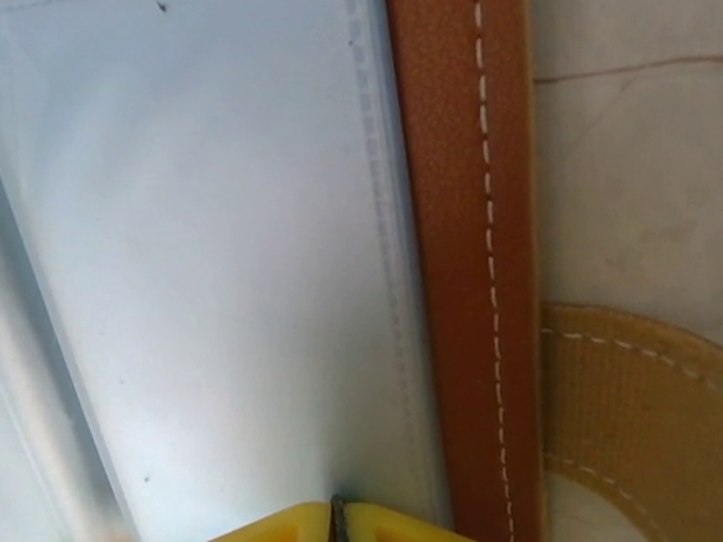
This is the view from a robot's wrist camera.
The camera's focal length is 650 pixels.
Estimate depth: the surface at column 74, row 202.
0.080 meters
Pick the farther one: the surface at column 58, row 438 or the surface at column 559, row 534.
the surface at column 58, row 438
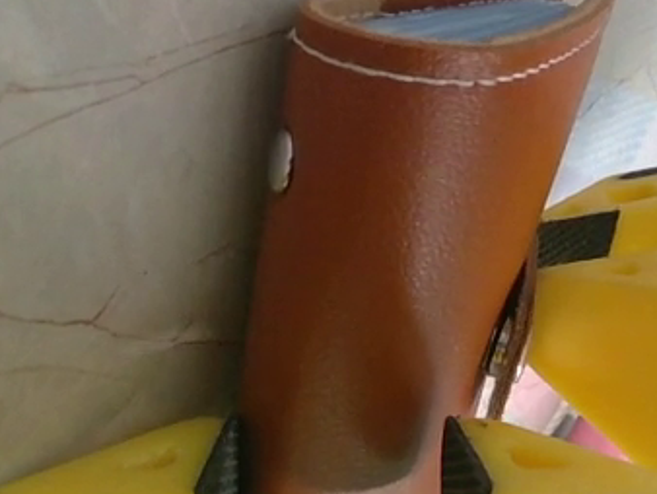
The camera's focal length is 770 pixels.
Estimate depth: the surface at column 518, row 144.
0.078 meters
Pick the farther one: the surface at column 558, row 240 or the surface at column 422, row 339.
the surface at column 558, row 240
